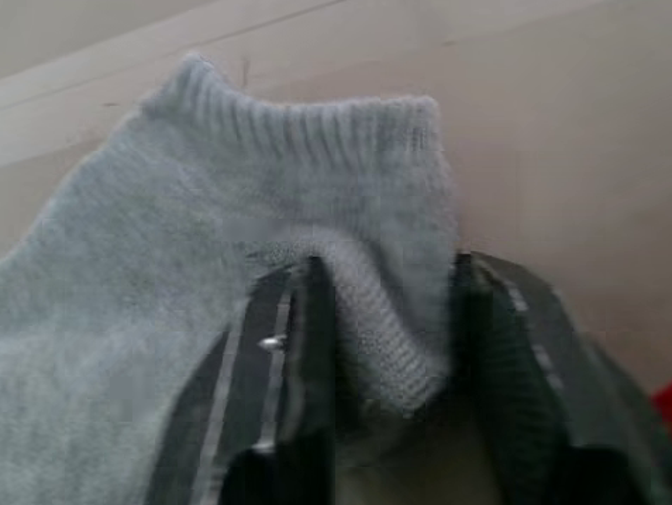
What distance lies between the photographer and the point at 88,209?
112 mm

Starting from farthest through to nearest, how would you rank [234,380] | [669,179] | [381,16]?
[381,16] > [669,179] > [234,380]

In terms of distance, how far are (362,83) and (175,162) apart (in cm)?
4.9

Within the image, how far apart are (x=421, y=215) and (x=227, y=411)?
0.046 meters

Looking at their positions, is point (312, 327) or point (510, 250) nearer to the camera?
point (312, 327)

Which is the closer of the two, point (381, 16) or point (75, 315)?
point (75, 315)

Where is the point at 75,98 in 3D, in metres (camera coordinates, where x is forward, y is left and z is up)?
(0.191, 0.093, 0.055)

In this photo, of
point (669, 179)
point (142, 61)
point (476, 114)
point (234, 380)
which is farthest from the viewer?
point (142, 61)

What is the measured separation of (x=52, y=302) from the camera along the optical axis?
111mm

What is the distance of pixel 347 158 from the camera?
0.326ft

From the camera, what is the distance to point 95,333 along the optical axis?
105mm

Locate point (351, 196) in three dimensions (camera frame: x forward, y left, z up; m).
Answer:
(0.098, -0.003, 0.010)

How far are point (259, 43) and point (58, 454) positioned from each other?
117 mm

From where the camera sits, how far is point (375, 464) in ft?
0.266

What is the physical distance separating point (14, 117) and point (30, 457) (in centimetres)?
16.0

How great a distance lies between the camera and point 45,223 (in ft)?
0.372

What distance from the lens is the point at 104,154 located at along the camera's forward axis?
11.3 cm

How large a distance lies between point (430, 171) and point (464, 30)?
0.163 feet

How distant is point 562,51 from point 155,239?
0.091m

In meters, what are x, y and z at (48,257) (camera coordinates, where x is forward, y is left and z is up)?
(0.113, 0.059, -0.001)

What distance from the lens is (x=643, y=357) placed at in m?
0.079

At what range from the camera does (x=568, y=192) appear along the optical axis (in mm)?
95

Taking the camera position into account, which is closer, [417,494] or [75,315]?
[417,494]
